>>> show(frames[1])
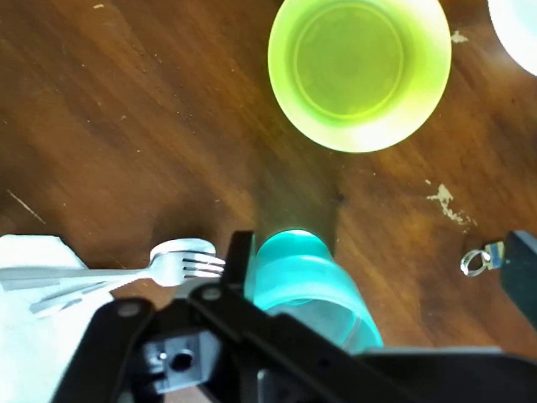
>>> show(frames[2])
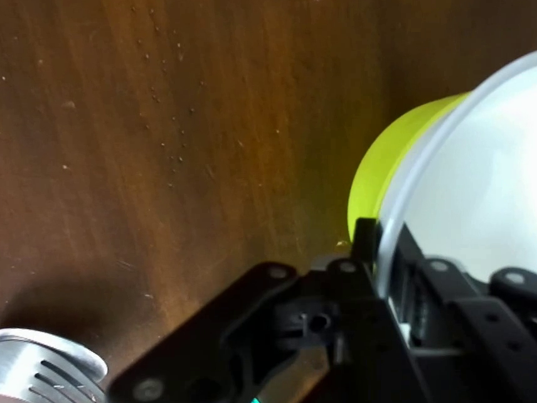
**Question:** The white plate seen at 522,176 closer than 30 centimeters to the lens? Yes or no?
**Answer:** yes

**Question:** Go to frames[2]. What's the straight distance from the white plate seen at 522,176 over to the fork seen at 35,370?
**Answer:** 23.3 centimeters

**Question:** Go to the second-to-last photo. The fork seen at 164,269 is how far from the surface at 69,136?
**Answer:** 12.4 centimeters

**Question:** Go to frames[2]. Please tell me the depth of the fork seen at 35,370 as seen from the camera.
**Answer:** 21.6 centimeters

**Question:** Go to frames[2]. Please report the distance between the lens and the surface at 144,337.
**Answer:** 22.8 centimeters

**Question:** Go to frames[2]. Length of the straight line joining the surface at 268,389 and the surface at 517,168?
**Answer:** 14.6 centimeters

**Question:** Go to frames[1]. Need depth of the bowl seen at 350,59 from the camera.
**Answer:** 33.7 centimeters

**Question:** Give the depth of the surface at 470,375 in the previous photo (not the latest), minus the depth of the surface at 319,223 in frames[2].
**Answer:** -13.8 centimeters

